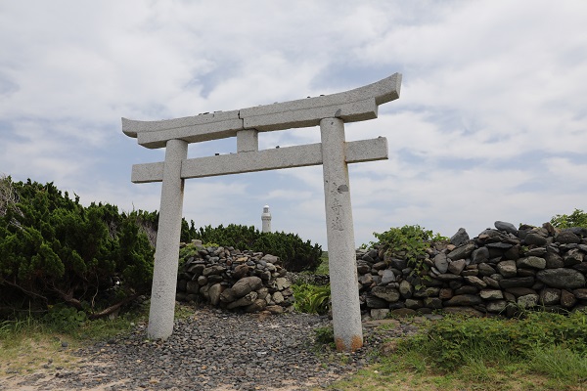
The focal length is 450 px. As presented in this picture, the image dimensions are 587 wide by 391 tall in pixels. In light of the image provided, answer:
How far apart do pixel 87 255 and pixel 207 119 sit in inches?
108

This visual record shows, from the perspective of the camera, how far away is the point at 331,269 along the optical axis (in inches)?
212

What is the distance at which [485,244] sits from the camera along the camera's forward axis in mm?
6777

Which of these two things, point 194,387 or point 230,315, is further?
point 230,315

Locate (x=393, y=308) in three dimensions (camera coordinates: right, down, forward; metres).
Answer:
(1.52, 1.71, 6.76)

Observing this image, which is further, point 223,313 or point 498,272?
point 223,313

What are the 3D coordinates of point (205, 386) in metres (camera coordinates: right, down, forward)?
(-0.88, 1.92, 4.49)

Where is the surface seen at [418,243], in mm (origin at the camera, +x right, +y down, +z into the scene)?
(1939, 753, 6957)

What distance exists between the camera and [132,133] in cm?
700

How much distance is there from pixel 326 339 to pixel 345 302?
695 mm

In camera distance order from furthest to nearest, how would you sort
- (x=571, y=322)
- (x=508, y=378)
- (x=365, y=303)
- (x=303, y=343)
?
(x=365, y=303) → (x=303, y=343) → (x=571, y=322) → (x=508, y=378)

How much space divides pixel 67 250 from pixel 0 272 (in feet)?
3.02

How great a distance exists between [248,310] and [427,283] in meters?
3.13

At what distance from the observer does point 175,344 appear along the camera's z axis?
604 cm

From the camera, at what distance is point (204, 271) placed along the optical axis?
8.21 m

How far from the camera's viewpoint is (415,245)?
6.95 metres

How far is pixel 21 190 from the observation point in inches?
384

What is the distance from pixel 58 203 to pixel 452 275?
743 centimetres

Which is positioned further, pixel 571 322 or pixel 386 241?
pixel 386 241

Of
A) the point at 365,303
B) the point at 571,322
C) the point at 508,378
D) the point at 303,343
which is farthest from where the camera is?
the point at 365,303

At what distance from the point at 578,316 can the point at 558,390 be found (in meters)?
1.91

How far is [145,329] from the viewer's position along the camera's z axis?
666cm

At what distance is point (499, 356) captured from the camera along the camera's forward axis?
170 inches
